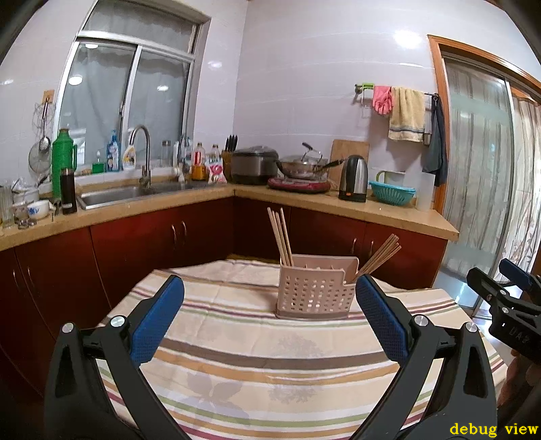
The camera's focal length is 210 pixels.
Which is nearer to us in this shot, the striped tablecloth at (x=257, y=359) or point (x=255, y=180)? the striped tablecloth at (x=257, y=359)
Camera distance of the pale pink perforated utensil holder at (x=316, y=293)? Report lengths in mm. 431 mm
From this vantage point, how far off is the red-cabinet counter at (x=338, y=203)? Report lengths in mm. 902 mm
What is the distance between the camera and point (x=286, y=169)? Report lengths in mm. 1172 mm
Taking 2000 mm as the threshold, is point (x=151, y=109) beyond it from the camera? no
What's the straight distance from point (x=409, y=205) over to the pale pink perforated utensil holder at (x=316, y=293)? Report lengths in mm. 993 mm
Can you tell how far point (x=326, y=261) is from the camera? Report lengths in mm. 476 mm
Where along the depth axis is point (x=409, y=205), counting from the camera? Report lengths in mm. 1052 mm
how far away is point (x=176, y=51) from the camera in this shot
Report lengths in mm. 1149 mm
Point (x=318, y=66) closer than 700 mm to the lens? no
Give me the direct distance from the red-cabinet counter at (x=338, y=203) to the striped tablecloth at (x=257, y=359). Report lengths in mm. 737 mm
